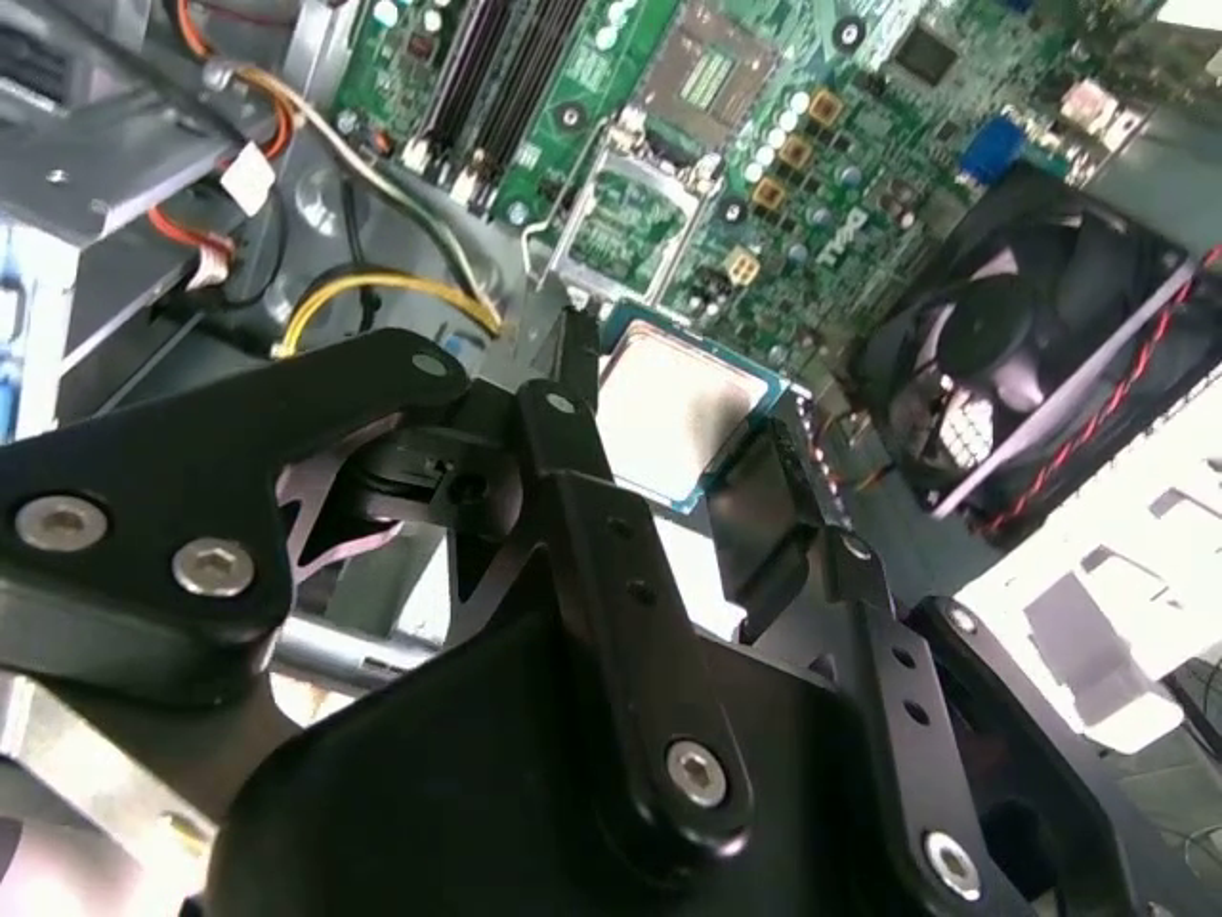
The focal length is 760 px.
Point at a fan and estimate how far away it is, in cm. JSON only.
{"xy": [1028, 291], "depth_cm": 22.4}
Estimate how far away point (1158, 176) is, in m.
0.238
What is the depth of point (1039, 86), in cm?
28.2
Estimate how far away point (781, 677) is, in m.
0.092
